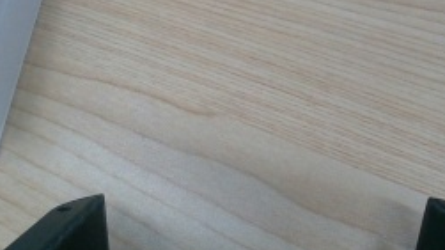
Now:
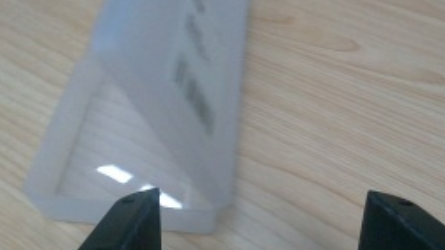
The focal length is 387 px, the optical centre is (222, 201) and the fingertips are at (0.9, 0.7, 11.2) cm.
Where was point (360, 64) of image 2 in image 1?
out of view
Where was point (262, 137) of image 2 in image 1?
[74, 44]
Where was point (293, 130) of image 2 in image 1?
[116, 33]
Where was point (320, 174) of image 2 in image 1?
[144, 81]
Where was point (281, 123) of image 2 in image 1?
[100, 27]
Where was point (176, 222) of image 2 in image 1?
out of view
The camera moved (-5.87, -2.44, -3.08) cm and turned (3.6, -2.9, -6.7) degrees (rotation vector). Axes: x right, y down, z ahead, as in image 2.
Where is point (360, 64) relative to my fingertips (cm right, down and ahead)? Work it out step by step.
Match in image 1: out of view, so can't triangulate
Depth ≈ 20.5 cm
Right of the camera = (x - centre x) × depth / focal length = (360 - 222) × 20.5 / 387 = 7.3 cm
Down from the camera = (y - centre y) × depth / focal length = (64 - 201) × 20.5 / 387 = -7.3 cm
From the fingertips = (right, down, depth) - fingertips = (7.3, -7.3, 20.5) - (0.9, 0.7, 11.2) = (6.4, -8.0, 9.3) cm
Would closing now pinch that exact spot? no
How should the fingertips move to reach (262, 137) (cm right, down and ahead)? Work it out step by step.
Match in image 1: (74, 44)
Lens distortion: small
With the camera's turn undone = (74, 44) rotated by (-3.6, 2.9, 6.7) degrees = (116, 60)
Disparity in x = 116 - 262 = -146 px
Pixels from centre = 116 - 222 = -106 px
Depth = (focal length × move right - pixels from centre × move ahead) / disparity = (387 × (-5.87) - (-106) × (-3.08)) / (-146) = (-2271.69 - 326.48) / (-146) = -2598.17 / (-146) = 17.8 cm
Right of the camera = (x - centre x) × depth / focal length = (262 - 222) × 17.8 / 387 = 1.8 cm
Down from the camera = (y - centre y) × depth / focal length = (137 - 201) × 17.8 / 387 = -2.9 cm
From the fingertips = (right, down, depth) - fingertips = (1.8, -2.9, 17.8) - (0.9, 0.7, 11.2) = (0.9, -3.6, 6.6) cm
Would closing now pinch that exact spot? no
